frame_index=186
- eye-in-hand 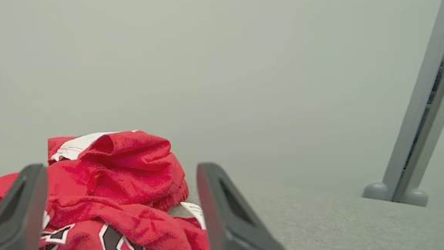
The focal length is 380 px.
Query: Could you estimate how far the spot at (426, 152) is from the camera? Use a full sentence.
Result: From the lens, the spot at (426, 152) is about 31.5 inches away.
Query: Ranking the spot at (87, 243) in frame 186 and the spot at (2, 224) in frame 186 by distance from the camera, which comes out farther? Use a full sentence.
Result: Out of the spot at (87, 243) in frame 186 and the spot at (2, 224) in frame 186, the one further from the camera is the spot at (87, 243) in frame 186.
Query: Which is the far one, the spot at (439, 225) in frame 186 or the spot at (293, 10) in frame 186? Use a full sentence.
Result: Comparing the spot at (439, 225) in frame 186 with the spot at (293, 10) in frame 186, the object at greater depth is the spot at (293, 10) in frame 186.
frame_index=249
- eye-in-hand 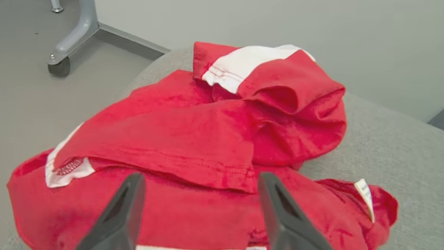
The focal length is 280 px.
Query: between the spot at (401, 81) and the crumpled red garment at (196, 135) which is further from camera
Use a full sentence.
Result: In terms of distance to the camera, between the spot at (401, 81) and the crumpled red garment at (196, 135) the larger belongs to the spot at (401, 81).
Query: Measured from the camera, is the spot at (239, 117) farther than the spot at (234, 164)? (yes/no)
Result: Yes.
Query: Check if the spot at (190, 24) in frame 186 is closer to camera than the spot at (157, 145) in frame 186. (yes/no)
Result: No.
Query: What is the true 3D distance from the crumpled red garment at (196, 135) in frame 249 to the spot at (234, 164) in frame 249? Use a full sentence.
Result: The crumpled red garment at (196, 135) in frame 249 and the spot at (234, 164) in frame 249 are 1.3 inches apart.
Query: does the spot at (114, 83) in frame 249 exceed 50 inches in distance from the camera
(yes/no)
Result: No.
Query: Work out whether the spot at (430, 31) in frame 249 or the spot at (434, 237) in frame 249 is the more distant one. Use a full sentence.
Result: Looking at the spot at (430, 31) in frame 249 and the spot at (434, 237) in frame 249, the one further back is the spot at (430, 31) in frame 249.
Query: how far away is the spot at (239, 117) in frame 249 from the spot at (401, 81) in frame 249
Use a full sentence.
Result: The spot at (401, 81) in frame 249 and the spot at (239, 117) in frame 249 are 23.4 inches apart.
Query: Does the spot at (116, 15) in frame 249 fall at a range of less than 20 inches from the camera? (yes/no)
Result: No.
